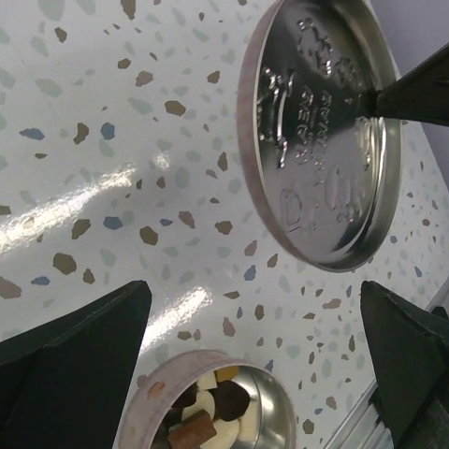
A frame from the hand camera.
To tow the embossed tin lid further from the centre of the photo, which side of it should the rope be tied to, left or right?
right

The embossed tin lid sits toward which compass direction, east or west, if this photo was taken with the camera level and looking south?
west

